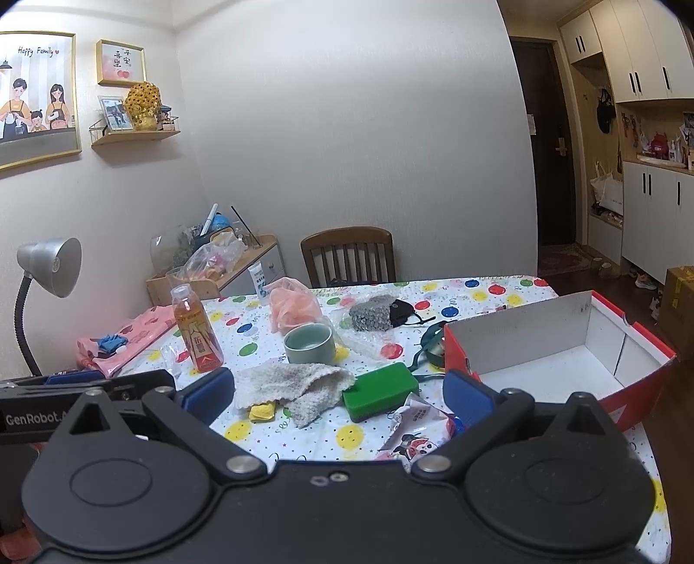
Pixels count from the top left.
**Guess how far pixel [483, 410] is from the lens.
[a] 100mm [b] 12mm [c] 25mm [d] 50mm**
[a]

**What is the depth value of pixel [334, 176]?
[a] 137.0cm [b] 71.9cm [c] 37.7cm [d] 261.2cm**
[a]

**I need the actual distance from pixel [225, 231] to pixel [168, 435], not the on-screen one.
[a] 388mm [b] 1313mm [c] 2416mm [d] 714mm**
[b]

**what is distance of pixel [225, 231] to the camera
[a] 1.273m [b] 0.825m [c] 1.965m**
[a]

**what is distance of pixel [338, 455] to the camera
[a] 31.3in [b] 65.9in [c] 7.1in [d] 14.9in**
[d]

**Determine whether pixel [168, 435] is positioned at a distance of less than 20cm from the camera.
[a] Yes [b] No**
[a]

